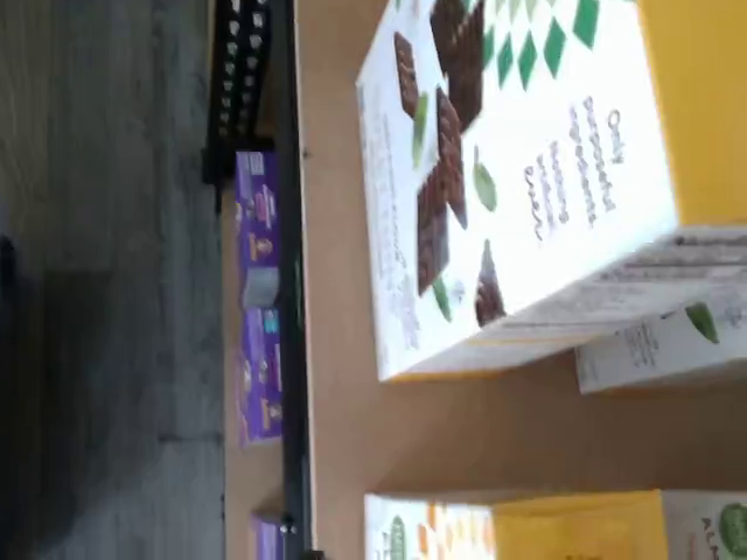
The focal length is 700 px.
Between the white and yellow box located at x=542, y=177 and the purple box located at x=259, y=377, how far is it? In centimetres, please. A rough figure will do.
61
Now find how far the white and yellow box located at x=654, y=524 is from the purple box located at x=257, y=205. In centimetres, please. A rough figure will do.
65
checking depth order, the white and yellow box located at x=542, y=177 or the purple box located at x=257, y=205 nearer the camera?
white and yellow box
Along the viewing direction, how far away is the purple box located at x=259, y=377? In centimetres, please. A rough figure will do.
73
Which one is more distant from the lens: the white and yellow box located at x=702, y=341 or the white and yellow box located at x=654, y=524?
white and yellow box located at x=702, y=341
